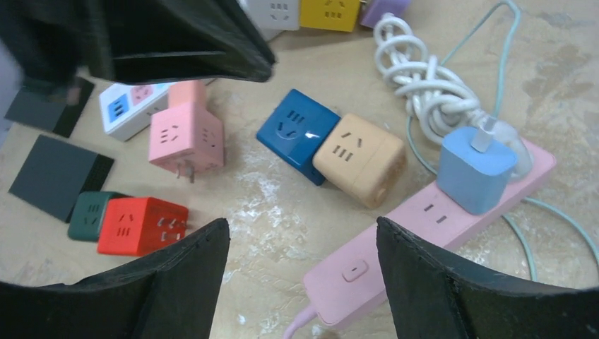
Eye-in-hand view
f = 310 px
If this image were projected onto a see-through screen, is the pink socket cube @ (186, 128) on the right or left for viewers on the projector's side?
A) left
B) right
A
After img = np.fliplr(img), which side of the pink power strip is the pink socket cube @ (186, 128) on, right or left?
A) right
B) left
A
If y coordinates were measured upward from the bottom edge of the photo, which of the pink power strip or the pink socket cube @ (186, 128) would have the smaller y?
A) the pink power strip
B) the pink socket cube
A
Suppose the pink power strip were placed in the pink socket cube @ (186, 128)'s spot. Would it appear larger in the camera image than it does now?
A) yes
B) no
B
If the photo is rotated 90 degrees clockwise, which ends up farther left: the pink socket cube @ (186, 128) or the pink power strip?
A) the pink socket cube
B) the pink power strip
B
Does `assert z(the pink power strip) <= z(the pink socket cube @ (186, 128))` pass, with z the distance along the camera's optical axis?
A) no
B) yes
B
